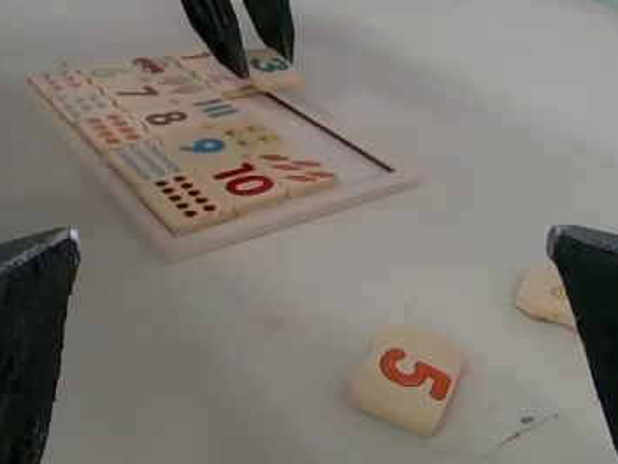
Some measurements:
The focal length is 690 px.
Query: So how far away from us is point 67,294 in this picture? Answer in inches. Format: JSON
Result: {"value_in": 4}
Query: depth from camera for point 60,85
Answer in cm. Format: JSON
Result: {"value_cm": 37}
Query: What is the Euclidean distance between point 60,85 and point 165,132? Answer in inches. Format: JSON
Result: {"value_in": 3}
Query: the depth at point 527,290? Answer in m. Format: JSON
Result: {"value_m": 0.26}
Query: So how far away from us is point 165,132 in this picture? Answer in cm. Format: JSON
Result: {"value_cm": 33}
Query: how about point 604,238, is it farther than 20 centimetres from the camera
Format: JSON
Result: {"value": false}
